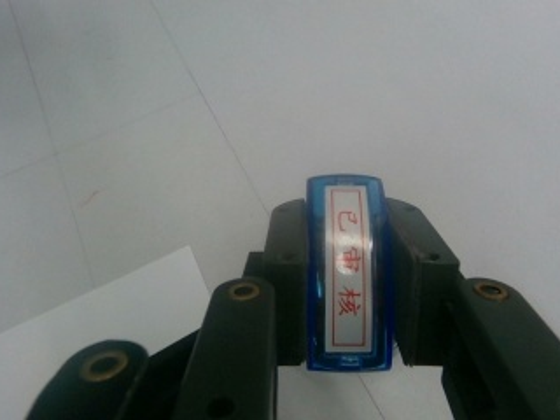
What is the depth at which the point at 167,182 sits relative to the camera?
0.704ft

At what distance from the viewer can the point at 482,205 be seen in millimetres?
188

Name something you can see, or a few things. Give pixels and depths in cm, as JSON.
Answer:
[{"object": "stamp", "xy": [347, 277], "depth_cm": 7.5}]

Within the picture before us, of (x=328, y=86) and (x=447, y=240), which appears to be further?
(x=328, y=86)

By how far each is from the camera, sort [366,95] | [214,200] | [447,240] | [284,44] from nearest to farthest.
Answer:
[447,240] < [214,200] < [366,95] < [284,44]

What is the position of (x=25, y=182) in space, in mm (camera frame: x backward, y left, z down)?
(-226, 144, -15)

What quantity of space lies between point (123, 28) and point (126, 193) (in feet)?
0.445

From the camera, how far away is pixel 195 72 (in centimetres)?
25.0

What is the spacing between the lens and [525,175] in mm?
192

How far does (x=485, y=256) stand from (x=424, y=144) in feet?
0.228

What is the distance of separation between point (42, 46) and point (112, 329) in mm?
212

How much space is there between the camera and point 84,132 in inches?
9.35

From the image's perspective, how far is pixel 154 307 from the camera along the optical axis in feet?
0.605

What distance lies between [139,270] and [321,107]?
0.135m

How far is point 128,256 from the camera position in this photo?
0.198m

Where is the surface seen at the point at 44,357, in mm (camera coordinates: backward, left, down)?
(-180, 106, 67)

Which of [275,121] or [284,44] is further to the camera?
[284,44]

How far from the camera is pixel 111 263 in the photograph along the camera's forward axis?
19.8 centimetres
